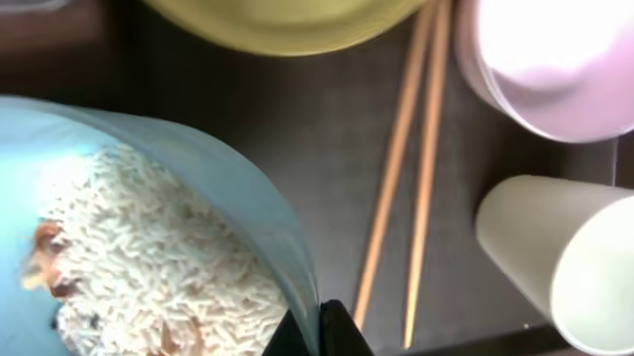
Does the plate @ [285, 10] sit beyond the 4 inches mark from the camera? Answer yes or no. yes
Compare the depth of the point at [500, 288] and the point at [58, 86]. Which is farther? the point at [500, 288]
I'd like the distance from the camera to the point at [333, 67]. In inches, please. 8.2 inches
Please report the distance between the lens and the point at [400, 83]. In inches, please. 8.5 inches
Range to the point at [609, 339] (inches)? 6.8 inches
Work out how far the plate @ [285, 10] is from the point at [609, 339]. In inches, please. 8.8 inches
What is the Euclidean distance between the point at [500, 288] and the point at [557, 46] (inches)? 6.2 inches
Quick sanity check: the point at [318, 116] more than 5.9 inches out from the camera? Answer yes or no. yes
